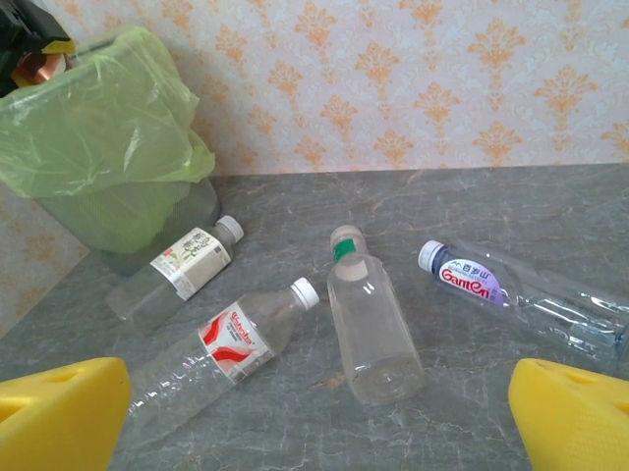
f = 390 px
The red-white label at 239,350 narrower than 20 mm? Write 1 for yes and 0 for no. 0
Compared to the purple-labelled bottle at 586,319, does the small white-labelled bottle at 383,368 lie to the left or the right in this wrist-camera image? left
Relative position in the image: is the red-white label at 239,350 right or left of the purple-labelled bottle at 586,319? left
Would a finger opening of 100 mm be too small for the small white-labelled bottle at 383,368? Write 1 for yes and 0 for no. 0
